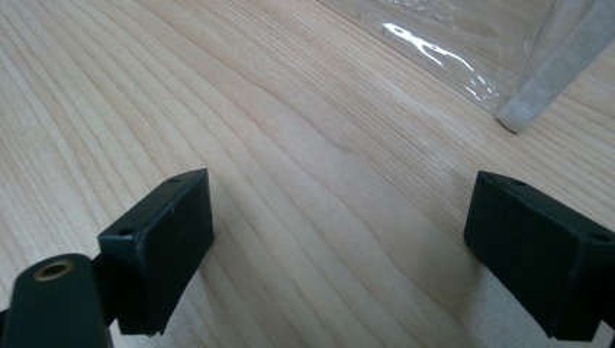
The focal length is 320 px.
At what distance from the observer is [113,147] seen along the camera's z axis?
0.386ft

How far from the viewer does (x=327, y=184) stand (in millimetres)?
110

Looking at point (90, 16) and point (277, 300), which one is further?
point (90, 16)

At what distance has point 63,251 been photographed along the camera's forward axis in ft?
0.326

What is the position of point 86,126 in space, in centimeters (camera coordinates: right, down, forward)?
(-8.6, -1.8, 12.2)

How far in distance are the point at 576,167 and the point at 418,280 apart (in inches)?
2.90

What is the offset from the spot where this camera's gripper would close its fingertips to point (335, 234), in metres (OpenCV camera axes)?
(0.000, 0.013, -0.011)

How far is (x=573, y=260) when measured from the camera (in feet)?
0.188

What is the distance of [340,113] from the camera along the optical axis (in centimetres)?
12.4

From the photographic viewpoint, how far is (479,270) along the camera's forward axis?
0.314 ft

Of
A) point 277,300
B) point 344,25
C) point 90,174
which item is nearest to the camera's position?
point 277,300

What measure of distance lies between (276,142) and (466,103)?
77 millimetres

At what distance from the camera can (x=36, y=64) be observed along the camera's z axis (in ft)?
0.452

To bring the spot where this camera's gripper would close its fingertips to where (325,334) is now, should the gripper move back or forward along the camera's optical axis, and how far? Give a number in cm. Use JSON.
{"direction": "back", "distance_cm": 2.4}

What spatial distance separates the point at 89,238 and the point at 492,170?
13.9 centimetres

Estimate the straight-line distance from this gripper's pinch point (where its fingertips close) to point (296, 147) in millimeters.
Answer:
21

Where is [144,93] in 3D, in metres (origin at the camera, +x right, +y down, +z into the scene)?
(-0.067, -0.033, 0.130)

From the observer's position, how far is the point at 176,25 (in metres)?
0.149

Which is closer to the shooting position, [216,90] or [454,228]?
[454,228]

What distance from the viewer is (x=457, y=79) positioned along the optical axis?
132mm

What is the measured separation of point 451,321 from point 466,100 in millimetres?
84

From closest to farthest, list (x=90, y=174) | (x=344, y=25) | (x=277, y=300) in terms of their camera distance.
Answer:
(x=277, y=300), (x=90, y=174), (x=344, y=25)

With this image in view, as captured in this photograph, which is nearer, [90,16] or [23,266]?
[23,266]

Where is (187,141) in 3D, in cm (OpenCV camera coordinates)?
(-4.5, -1.2, 11.9)

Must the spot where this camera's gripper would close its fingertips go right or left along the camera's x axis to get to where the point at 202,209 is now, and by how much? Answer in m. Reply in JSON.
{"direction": "left", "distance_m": 0.036}

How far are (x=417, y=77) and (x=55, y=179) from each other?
0.472ft

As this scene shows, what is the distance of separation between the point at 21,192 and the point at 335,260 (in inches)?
4.38
